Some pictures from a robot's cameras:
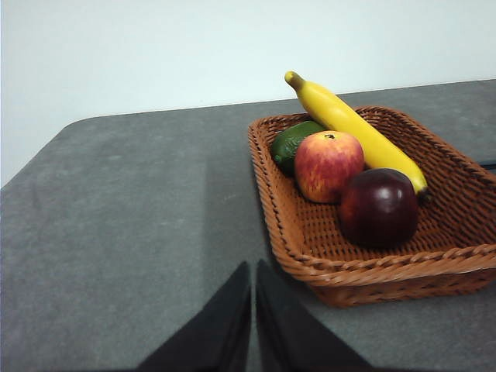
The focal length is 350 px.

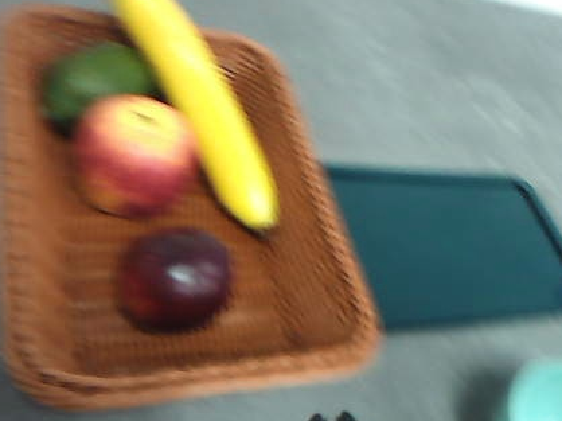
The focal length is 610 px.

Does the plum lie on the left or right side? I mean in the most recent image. Left.
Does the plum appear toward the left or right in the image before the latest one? Right.
